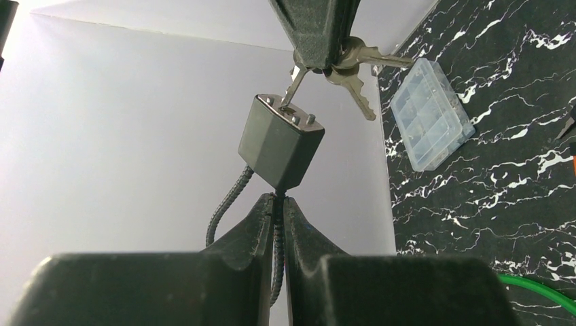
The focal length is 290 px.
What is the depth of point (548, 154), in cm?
38.4
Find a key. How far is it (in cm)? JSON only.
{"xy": [344, 78], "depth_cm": 11.8}
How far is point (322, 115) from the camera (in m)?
0.821
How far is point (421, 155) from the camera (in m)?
0.579
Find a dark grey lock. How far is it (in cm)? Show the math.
Position in the image: (282, 135)
Edges: (259, 175), (294, 106)
Size in pixels = sqrt((294 - 259)^2 + (175 - 106)^2) = 77 px
Real size ≈ 3.4 cm
Distance = focal length * real size / size in pixels = 290 * 3.4 / 77 = 12.8 cm
